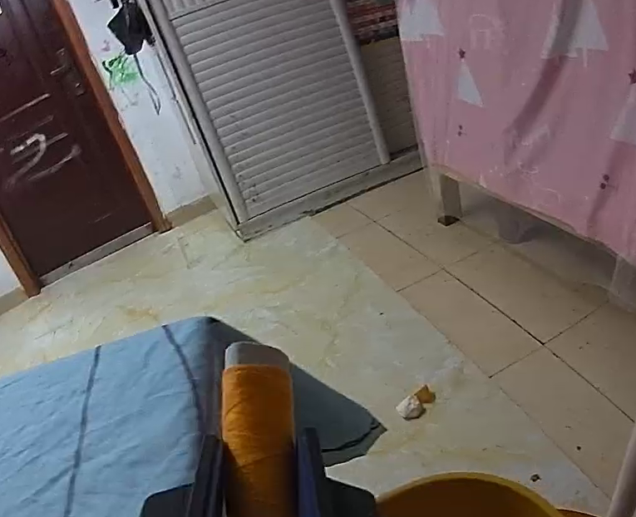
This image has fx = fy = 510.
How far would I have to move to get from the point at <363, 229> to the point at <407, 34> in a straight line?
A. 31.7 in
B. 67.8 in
A.

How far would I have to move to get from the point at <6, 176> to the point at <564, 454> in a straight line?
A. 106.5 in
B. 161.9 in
A.

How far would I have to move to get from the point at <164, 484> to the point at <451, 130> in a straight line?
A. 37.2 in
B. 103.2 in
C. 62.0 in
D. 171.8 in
C.

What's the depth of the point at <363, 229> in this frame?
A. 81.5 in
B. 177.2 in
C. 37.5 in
A.

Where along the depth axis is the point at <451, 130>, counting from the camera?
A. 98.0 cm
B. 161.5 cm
B.

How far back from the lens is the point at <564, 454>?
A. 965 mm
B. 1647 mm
A.

